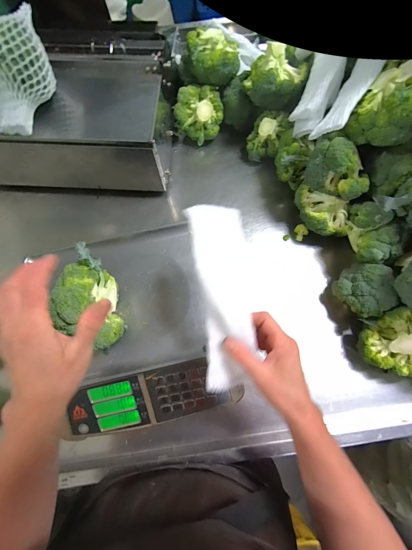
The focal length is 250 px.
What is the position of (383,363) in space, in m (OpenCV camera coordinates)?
(0.318, 0.159, 0.446)

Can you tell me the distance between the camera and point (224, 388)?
0.31 m

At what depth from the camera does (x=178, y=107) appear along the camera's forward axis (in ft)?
2.01

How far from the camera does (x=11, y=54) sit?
408 mm

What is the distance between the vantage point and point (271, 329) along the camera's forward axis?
29.7 cm

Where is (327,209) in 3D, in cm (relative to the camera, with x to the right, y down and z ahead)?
(25.1, -13.5, 51.5)

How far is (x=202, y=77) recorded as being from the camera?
0.60 m

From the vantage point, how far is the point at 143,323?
0.43m

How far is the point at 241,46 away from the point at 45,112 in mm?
514

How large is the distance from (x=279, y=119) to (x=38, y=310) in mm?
648

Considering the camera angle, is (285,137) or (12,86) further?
(285,137)

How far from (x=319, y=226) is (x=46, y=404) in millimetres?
528

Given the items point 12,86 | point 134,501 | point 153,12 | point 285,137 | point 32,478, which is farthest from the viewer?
point 153,12

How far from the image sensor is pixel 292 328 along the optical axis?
0.61 metres

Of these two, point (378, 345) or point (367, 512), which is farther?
point (378, 345)

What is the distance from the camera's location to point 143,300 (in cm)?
44.1

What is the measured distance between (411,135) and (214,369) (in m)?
0.49

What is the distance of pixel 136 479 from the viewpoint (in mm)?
377

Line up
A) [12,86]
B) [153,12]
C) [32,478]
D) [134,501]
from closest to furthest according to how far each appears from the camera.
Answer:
1. [32,478]
2. [134,501]
3. [12,86]
4. [153,12]

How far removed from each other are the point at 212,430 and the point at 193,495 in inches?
7.58

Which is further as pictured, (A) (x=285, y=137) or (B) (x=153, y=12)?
(B) (x=153, y=12)

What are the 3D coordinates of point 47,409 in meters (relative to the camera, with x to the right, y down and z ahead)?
(-0.148, 0.125, 0.232)

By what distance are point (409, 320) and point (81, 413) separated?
0.61 meters
